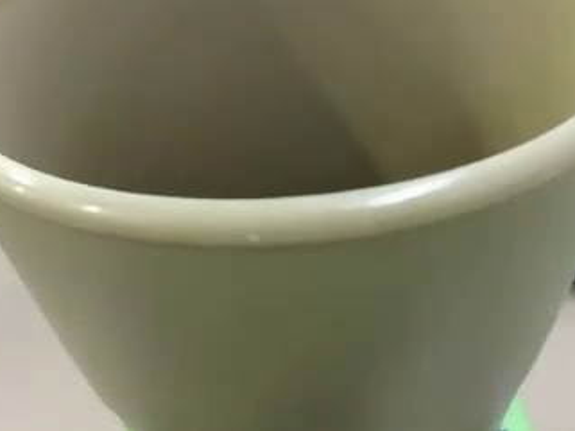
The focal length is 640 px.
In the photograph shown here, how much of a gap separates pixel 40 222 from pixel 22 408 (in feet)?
0.91

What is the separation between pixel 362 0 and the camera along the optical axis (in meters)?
0.11

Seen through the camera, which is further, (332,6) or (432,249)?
(332,6)

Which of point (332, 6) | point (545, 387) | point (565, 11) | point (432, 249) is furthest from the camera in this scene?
point (545, 387)

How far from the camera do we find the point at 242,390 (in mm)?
66

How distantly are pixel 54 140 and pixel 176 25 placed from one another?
0.100 ft

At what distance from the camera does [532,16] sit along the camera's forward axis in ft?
0.31

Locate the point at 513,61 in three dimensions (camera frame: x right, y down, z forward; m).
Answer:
(0.037, -0.026, 0.101)

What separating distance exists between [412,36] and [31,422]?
262 millimetres

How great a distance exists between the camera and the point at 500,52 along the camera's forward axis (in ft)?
0.34

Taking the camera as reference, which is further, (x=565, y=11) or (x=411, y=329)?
(x=565, y=11)

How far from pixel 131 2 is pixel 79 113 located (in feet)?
0.07

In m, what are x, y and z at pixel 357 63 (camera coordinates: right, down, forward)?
(0.013, -0.029, 0.120)

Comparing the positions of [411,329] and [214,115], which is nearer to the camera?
[411,329]

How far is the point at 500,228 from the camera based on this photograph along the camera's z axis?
5.3cm

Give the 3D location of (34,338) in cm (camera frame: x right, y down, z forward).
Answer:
(-13.3, 6.5, 32.0)

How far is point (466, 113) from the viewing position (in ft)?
0.37

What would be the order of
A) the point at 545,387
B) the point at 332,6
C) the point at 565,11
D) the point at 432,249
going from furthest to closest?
1. the point at 545,387
2. the point at 332,6
3. the point at 565,11
4. the point at 432,249

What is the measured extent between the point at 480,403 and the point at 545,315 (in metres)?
0.01

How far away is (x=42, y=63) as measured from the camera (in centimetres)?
9.4

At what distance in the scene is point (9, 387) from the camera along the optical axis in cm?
29.7

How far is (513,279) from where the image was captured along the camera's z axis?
61mm
